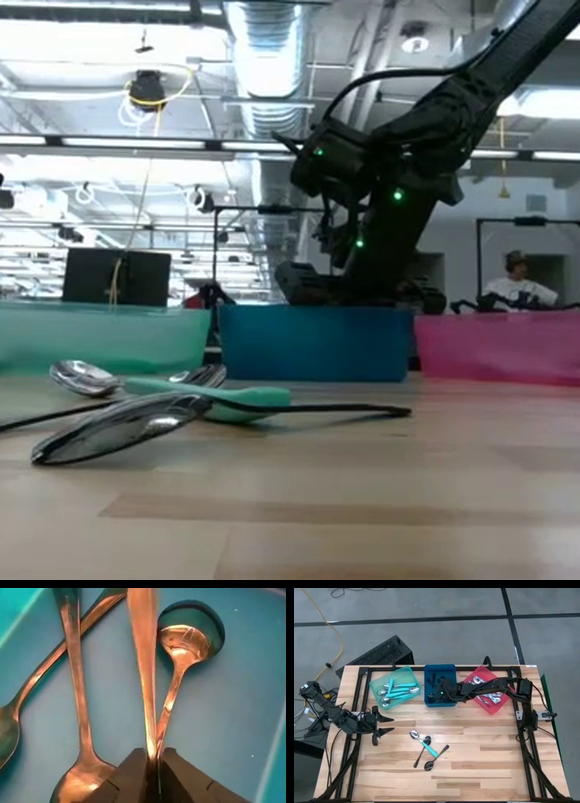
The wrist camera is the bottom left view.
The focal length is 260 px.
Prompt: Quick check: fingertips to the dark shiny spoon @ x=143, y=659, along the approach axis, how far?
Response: 0.044 m

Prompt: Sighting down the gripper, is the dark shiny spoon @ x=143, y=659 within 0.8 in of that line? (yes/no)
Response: no

